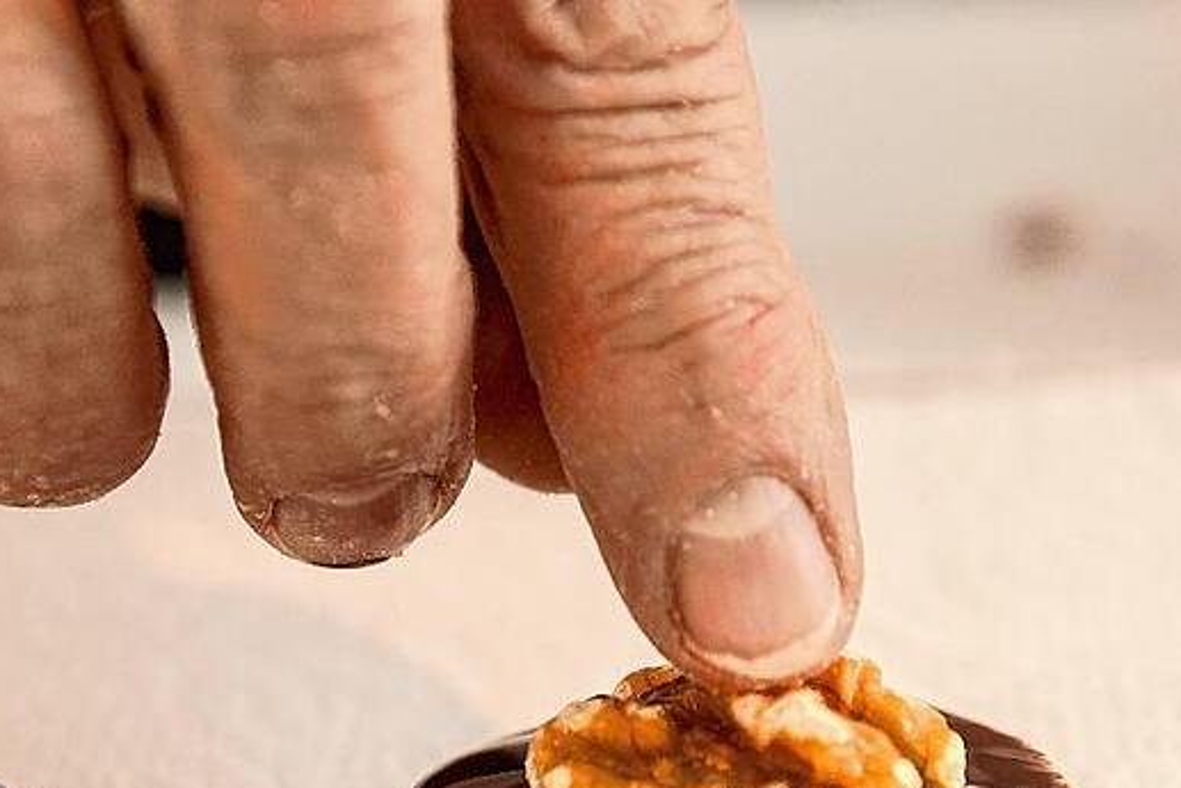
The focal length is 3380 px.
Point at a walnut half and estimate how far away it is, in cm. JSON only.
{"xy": [750, 759], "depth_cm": 22.0}
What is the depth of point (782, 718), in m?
0.22
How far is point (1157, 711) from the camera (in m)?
0.26
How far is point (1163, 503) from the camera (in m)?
0.30
